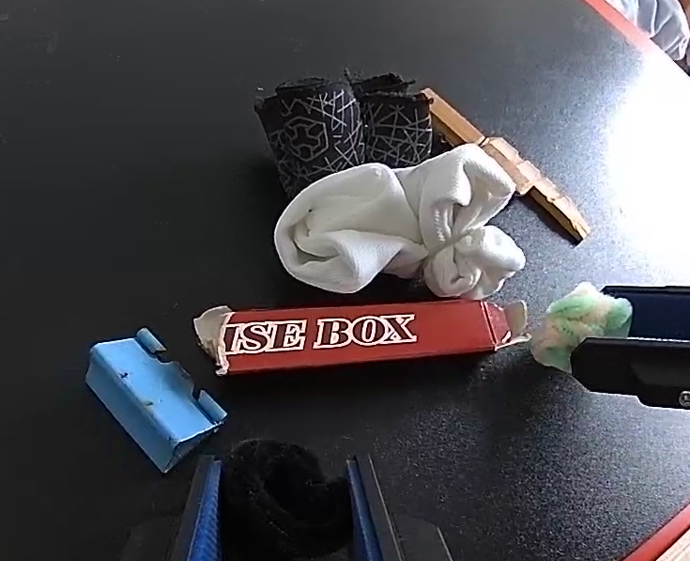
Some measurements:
- the spot at pixel (668, 257) camera distance (meters): 0.243
- the spot at pixel (683, 63) to the spot at pixel (292, 144) dist (meters): 2.088
- the spot at pixel (652, 73) → the spot at pixel (411, 115) length (meters): 0.320
- distance camera to the spot at pixel (418, 360) (meters): 0.167
- camera-nearest of the spot at pixel (683, 63) and the spot at pixel (411, 115): spot at pixel (411, 115)
- camera-nearest of the spot at pixel (292, 144) and the spot at pixel (271, 558): spot at pixel (271, 558)
- the spot at pixel (652, 73) camera depth (meters): 0.385
- the spot at pixel (668, 257)–the spot at pixel (271, 558) distance (meters): 0.224
